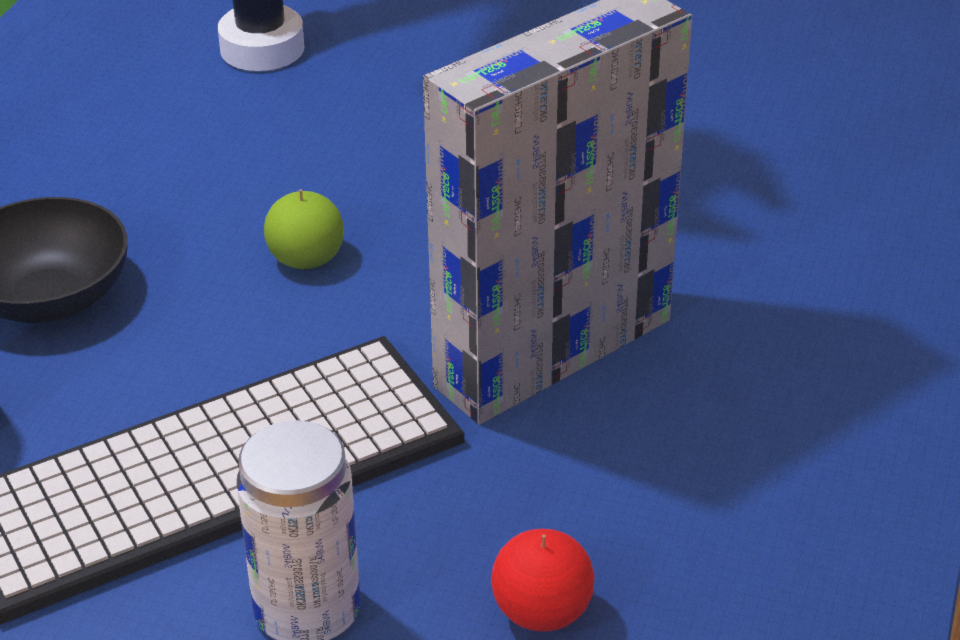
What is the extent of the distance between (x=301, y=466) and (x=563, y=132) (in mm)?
308

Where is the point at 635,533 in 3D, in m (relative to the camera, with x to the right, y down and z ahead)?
(0.110, 0.151, 1.298)

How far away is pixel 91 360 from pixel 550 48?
0.455 meters

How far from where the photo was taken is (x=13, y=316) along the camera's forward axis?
1445mm

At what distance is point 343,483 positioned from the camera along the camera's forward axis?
1.157 m

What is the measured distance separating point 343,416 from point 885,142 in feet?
1.999

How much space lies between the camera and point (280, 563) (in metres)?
1.165

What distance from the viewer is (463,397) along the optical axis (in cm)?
138.7

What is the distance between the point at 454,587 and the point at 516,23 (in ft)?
2.496

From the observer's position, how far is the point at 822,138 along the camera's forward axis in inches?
66.19

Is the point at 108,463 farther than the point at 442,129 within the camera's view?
Yes

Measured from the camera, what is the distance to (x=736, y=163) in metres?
1.651

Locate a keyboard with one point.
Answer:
(192, 471)

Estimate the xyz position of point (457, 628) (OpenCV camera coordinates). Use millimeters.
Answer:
(-15, 207, 1231)

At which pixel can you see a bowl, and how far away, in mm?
(57, 257), 1542 mm

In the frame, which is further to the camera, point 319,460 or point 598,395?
point 598,395

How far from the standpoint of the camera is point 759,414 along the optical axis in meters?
1.393

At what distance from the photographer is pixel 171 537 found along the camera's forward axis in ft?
4.197

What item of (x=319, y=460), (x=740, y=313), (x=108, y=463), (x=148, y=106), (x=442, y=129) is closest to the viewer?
(x=319, y=460)
